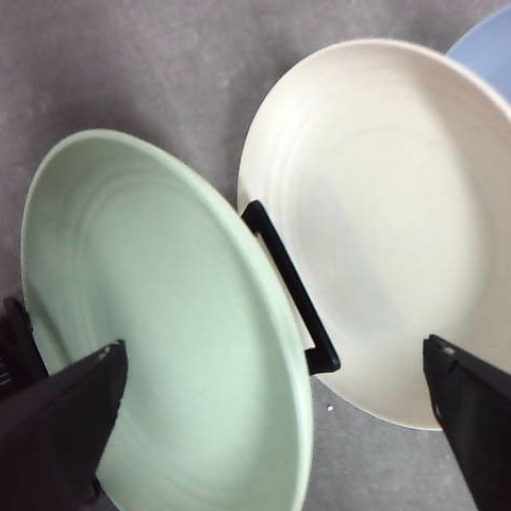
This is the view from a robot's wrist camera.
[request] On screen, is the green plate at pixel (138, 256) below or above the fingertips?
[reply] above
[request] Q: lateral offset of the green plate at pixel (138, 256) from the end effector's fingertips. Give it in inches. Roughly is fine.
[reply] left by 3 inches
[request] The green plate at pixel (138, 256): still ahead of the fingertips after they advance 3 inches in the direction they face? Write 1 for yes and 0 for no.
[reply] 1
